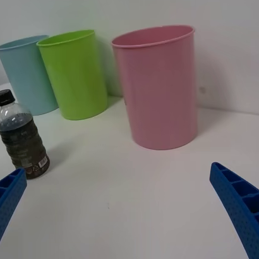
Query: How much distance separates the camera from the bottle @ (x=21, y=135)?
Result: ~18 inches
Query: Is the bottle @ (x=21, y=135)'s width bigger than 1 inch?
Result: yes
